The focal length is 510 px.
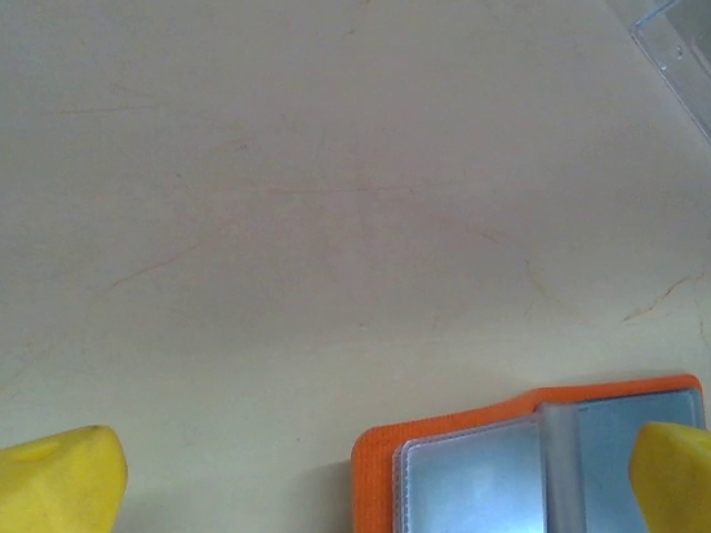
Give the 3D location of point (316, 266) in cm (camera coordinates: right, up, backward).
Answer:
(-1.1, 0.0, -15.2)

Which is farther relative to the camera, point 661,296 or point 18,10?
point 661,296

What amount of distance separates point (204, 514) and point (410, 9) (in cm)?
16.7

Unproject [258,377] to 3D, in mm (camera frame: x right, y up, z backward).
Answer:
(-27, -31, -145)

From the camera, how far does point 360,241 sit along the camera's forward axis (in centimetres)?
15.6

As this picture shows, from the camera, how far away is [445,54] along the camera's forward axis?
0.559 feet

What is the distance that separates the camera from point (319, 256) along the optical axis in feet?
0.501

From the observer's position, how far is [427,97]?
0.167 m

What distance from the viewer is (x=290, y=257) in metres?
0.150

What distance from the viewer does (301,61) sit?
15.7cm

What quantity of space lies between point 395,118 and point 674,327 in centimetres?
13.0

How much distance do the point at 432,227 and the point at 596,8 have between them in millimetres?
113

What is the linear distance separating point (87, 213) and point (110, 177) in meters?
0.012

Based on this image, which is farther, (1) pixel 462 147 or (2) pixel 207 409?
(1) pixel 462 147

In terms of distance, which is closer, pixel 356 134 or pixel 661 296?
pixel 356 134

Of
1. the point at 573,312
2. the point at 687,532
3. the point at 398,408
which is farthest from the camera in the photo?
the point at 573,312

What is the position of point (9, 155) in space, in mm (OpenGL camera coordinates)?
(-90, 29, -133)

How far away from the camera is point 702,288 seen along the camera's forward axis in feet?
0.630

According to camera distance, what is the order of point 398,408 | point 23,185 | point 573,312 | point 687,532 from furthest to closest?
point 573,312, point 398,408, point 23,185, point 687,532

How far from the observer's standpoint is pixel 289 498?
14.4cm

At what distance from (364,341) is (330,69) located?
8.5 centimetres

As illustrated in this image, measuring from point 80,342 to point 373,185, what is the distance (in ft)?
0.307

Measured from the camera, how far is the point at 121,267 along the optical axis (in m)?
0.138
